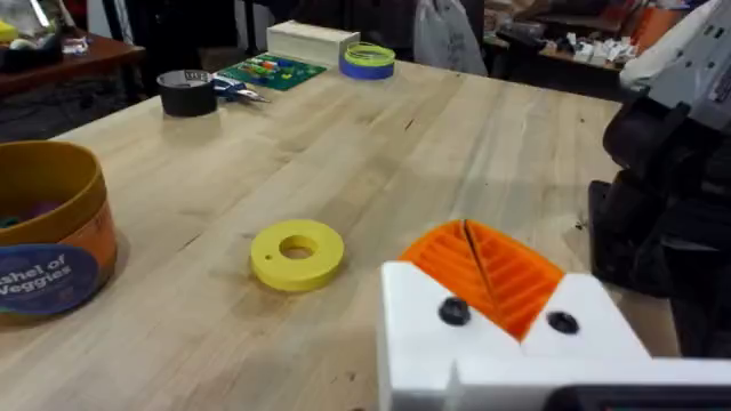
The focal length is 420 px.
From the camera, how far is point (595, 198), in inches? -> 20.4 in
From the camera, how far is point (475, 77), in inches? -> 36.6 in
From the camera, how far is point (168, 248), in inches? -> 16.3 in
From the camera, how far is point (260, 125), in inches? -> 25.9 in
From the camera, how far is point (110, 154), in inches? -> 21.8 in
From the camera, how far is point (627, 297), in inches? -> 15.6 in
